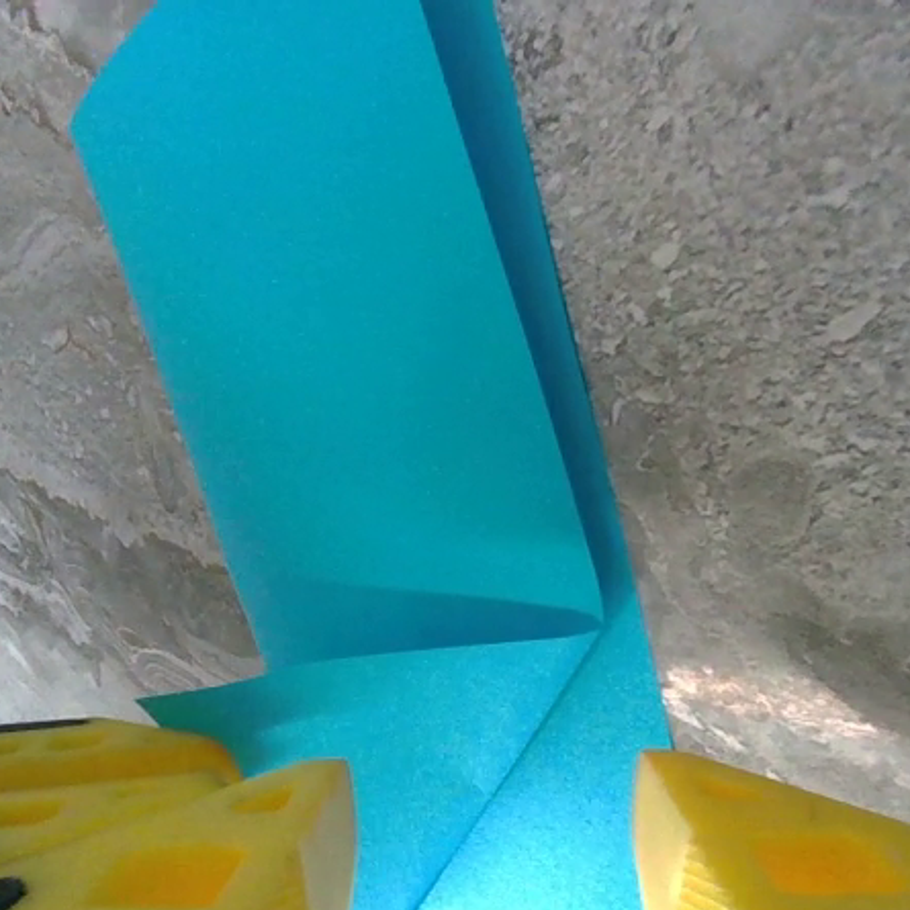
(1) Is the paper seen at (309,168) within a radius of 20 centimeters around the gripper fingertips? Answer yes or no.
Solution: yes
